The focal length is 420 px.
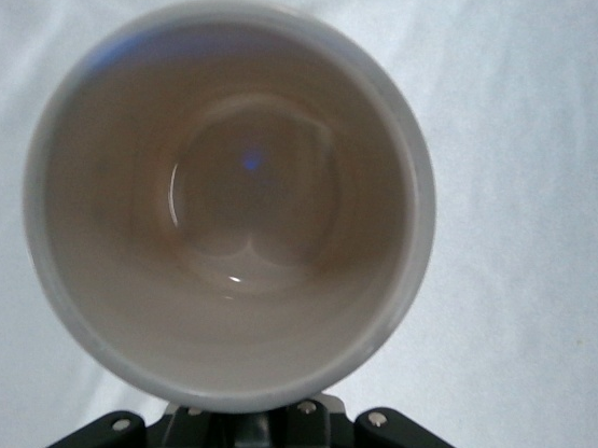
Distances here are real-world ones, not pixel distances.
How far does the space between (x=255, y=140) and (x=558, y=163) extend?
194 millimetres

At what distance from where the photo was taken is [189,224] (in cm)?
17.5

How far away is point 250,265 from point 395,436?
9.2 centimetres

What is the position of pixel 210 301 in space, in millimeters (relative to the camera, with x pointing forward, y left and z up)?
(151, 32, -28)

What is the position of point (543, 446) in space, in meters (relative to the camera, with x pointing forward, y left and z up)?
(0.254, -0.148, -0.135)

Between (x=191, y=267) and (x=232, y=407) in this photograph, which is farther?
(x=191, y=267)

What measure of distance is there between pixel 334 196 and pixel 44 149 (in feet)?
0.35

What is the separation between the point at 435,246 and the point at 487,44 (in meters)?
0.13

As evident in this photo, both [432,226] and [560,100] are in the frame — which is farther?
[560,100]

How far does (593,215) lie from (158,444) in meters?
0.27

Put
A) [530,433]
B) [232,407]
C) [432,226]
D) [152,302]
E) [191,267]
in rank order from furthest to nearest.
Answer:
[530,433] → [432,226] → [191,267] → [152,302] → [232,407]

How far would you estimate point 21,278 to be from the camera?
25.3 cm

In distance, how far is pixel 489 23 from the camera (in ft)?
0.84

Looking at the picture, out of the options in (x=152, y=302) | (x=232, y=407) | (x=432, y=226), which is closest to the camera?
(x=232, y=407)

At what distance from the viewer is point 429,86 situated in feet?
0.84

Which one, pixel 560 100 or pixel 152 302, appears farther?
pixel 560 100

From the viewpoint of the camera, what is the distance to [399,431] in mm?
105

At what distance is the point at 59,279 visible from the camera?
10.3 cm

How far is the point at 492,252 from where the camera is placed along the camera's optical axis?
10.05 inches

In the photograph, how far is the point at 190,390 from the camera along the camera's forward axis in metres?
0.10

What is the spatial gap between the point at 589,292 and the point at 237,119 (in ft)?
0.77

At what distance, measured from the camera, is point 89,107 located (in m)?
0.12

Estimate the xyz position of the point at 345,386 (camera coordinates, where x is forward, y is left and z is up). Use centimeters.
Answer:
(25.4, -2.8, -9.9)
